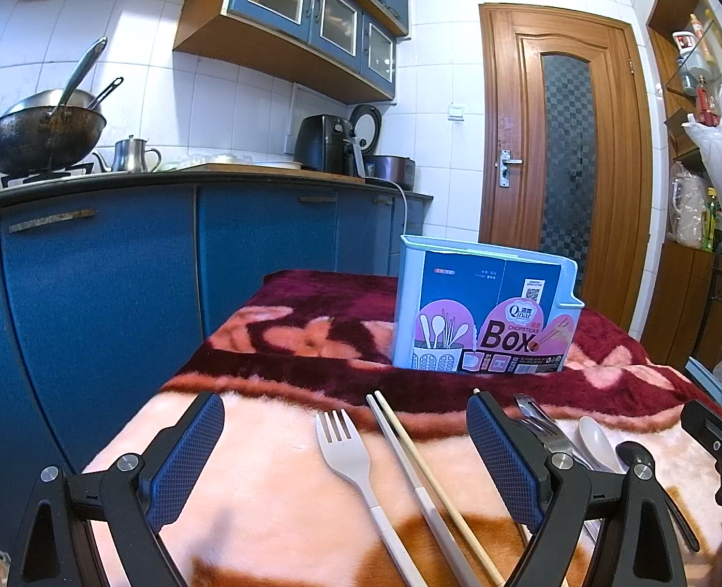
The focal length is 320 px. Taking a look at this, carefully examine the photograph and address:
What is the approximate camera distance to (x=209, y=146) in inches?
39.61

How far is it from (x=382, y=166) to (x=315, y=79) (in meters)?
0.530

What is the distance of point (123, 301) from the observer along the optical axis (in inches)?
17.27

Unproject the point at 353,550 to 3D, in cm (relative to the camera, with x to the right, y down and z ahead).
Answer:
(-0.2, 11.5, 11.0)

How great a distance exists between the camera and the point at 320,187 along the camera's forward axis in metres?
0.841

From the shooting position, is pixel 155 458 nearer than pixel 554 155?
Yes

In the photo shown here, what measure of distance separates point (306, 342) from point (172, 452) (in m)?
0.265

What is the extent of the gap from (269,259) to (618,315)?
152.9 centimetres

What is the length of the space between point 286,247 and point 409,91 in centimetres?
127.1

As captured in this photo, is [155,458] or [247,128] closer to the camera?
[155,458]

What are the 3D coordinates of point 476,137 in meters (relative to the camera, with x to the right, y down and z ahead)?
(0.572, -0.765, 1.363)

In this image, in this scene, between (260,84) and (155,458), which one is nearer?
(155,458)

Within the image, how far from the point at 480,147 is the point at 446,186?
0.272 metres

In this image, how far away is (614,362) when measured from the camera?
1.040 ft

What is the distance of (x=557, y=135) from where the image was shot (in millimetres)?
1149

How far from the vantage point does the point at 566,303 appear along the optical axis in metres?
0.259

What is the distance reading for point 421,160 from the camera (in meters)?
1.537

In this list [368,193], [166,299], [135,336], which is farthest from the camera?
[368,193]

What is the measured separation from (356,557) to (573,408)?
0.210 m

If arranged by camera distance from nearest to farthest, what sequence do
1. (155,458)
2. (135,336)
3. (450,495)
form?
(155,458)
(450,495)
(135,336)

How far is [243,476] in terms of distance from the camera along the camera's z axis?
14.6cm

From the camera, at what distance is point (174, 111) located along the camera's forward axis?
2.744ft

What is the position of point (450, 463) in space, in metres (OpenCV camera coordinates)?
(0.054, 0.101, 0.166)
